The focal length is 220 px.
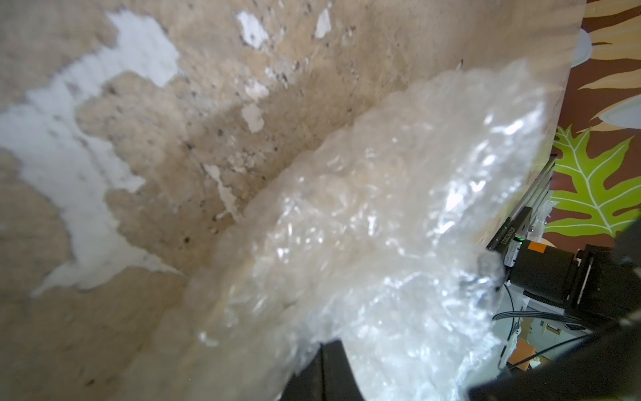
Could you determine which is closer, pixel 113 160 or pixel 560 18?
pixel 113 160

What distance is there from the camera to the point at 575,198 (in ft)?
1.518

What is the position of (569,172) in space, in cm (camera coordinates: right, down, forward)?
(51.4, -4.8, 45.8)

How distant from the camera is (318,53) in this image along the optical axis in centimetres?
7.8

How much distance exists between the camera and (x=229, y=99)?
64 millimetres

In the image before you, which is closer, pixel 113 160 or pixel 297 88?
pixel 113 160

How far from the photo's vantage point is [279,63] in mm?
71

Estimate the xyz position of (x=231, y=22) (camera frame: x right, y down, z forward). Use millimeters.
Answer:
(-24, -44, 61)

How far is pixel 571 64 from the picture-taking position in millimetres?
402

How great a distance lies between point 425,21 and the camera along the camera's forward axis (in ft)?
0.360

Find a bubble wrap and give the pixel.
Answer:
(311, 215)

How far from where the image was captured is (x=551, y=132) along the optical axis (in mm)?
407

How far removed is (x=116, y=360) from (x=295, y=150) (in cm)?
7.6

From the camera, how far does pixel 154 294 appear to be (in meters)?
0.062

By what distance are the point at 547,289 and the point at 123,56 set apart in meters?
0.425

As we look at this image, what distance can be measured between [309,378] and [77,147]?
77 millimetres

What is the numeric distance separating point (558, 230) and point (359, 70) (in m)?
0.674

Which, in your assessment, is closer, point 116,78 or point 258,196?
point 116,78
